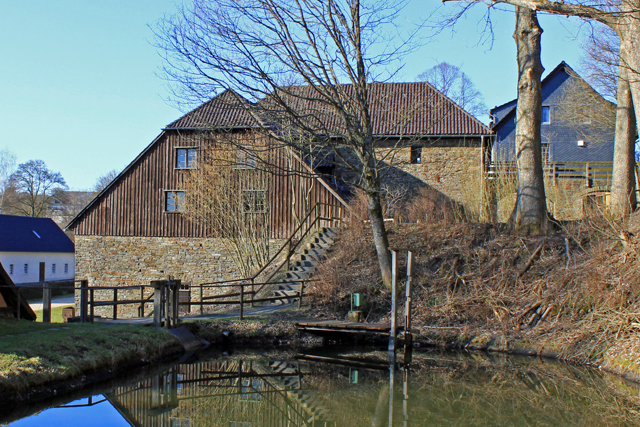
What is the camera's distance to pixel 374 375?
46.6 ft

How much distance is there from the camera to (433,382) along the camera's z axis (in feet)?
43.6

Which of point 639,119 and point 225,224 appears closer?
point 639,119

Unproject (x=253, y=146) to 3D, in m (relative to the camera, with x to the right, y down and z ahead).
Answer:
(-1.89, -1.87, 20.16)

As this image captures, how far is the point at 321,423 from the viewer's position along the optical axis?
10.3 meters

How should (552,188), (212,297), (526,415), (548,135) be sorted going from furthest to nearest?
(548,135), (552,188), (212,297), (526,415)

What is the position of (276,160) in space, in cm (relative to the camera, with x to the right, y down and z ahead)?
(-160, -191, 2599)

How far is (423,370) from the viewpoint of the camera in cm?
1448

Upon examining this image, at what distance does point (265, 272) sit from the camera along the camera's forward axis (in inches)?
931

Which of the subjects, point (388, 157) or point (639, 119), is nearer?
point (639, 119)

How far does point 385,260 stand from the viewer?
1867 cm

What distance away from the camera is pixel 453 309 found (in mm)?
18004

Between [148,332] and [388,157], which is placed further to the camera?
[388,157]

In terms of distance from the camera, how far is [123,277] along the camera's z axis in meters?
27.0

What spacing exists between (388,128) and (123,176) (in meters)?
11.3

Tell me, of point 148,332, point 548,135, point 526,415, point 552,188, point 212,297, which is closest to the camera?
point 526,415

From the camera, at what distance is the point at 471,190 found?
88.8 ft

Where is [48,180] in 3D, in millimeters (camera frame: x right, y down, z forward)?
(-23081, -2797, 58861)

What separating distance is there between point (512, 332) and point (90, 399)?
32.0ft

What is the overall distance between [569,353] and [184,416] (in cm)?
839

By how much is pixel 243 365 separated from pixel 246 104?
6437mm

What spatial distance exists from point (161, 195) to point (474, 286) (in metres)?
13.2

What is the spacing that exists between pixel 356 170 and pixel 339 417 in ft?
28.4
